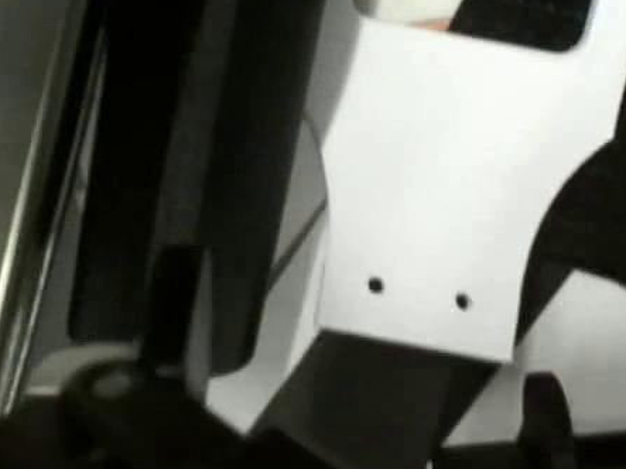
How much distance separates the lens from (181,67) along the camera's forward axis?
184mm

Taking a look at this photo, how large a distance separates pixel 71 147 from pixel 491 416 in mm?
126

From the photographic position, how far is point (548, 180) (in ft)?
0.720

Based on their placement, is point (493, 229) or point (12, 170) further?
point (493, 229)

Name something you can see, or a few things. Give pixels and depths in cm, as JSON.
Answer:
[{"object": "white cut-out plate", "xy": [461, 160], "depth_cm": 21.8}]

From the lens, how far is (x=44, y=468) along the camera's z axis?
11.3cm

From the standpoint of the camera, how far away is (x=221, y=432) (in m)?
0.103

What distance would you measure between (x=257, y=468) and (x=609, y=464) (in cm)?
15.7

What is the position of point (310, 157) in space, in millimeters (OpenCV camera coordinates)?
(-1, -17, 220)

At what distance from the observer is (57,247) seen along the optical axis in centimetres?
19.3

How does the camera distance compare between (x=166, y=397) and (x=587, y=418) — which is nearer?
(x=166, y=397)

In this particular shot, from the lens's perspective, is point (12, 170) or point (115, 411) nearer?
point (115, 411)

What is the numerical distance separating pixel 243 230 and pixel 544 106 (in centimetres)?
7.0

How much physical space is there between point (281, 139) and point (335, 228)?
0.084 feet

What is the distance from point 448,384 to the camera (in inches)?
9.72

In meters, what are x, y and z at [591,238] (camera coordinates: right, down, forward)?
(0.063, 0.001, 0.235)

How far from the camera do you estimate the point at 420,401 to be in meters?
0.248

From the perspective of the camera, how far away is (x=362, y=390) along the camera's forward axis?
24.7 centimetres
